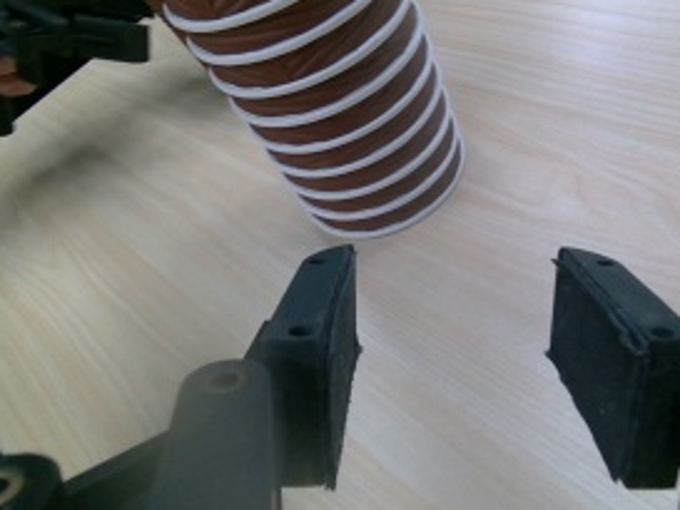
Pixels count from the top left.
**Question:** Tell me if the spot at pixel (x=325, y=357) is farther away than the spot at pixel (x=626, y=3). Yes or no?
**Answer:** No.

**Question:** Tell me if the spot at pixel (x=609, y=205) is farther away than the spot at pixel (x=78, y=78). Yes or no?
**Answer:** No.

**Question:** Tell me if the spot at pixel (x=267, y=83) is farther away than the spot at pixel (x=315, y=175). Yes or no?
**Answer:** No.

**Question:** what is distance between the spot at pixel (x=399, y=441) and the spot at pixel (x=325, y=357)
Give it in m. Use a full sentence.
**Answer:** The spot at pixel (x=399, y=441) and the spot at pixel (x=325, y=357) sit about 0.133 m from each other.

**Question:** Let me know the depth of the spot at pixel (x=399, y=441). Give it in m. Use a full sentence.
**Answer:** The image puts the spot at pixel (x=399, y=441) at a depth of 0.195 m.

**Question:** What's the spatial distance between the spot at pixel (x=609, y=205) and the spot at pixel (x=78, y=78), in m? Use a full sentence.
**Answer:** The spot at pixel (x=609, y=205) and the spot at pixel (x=78, y=78) are 0.494 m apart.

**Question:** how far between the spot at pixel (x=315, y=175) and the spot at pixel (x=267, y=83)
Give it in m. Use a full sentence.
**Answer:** Going straight from the spot at pixel (x=315, y=175) to the spot at pixel (x=267, y=83) covers 0.047 m.

